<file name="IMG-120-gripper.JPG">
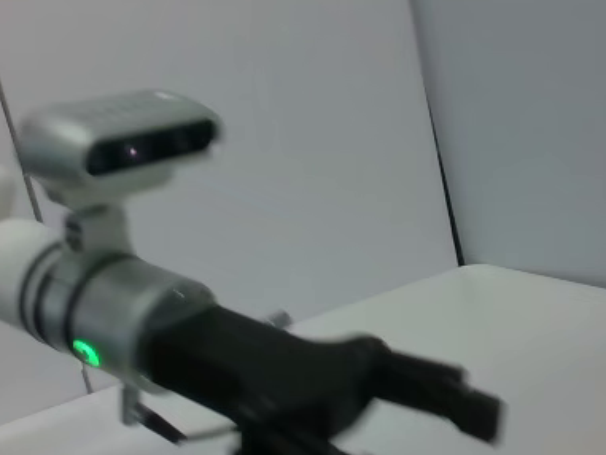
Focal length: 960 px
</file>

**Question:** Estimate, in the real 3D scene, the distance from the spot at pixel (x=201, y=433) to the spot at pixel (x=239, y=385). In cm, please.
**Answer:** Roughly 29.3 cm.

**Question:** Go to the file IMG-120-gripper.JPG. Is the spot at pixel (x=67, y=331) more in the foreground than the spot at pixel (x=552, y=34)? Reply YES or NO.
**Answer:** YES.

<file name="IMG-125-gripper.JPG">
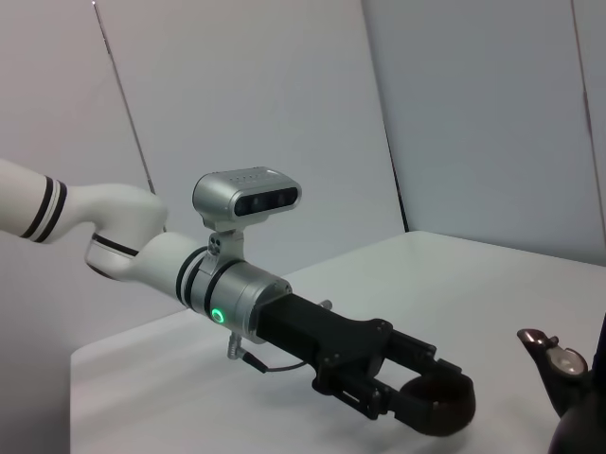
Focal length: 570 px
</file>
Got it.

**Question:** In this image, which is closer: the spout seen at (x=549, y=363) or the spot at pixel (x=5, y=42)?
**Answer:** The spout seen at (x=549, y=363).

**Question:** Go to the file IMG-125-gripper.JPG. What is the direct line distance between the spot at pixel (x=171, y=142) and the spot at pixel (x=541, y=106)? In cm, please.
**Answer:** Roughly 51.1 cm.

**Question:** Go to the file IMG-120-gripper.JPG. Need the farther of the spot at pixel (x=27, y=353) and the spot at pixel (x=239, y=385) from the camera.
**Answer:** The spot at pixel (x=27, y=353).

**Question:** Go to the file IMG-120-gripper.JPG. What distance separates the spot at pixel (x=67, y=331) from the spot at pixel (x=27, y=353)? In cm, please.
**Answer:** Roughly 41.4 cm.

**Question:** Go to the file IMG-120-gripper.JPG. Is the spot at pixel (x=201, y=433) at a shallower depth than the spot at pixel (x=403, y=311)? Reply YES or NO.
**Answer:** YES.

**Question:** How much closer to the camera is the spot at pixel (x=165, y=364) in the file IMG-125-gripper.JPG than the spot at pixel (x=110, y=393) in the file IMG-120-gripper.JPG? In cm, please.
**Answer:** 16.9 cm.

